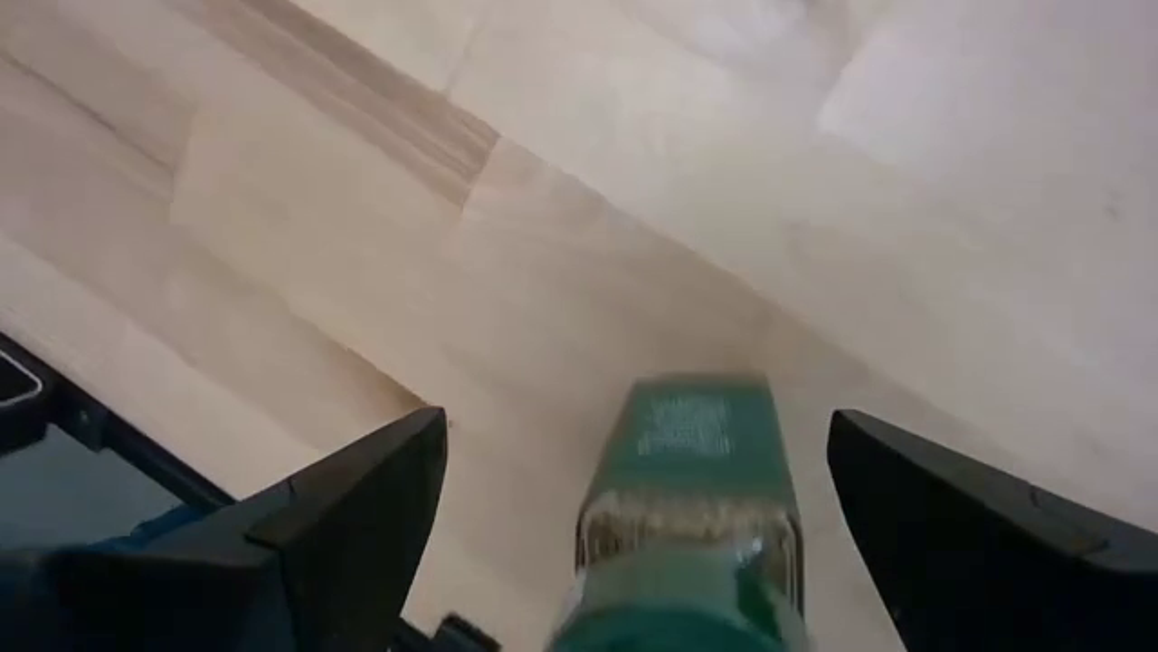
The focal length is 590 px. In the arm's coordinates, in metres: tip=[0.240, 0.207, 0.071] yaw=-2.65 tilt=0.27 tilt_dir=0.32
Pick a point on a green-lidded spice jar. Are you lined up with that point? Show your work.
Green-lidded spice jar: pixel (730, 518)
Spot straight below the gripper: (685, 317)
Offset right in the image ≈ 0.018 m
Offset up in the image ≈ -0.014 m
Image right, in the arm's axes = (cos(yaw), sin(yaw)) = (cos(-2.65), sin(-2.65)) = (-0.882, -0.472)
Image up, in the arm's axes = (-sin(yaw), cos(yaw)) = (0.472, -0.882)
Move = offset right × image right + offset up × image up = 0.018 × (-0.882, -0.472) + (-0.014) × (0.472, -0.882) = (-0.022, 0.004) m
New position = tip + move = (0.240, 0.207) + (-0.022, 0.004) = (0.218, 0.211) m
Distance to move = √((-0.022)² + 0.004²) = 0.022 m
Lined up (within 0.02 m)? 0.022 ≥ 0.02, so no
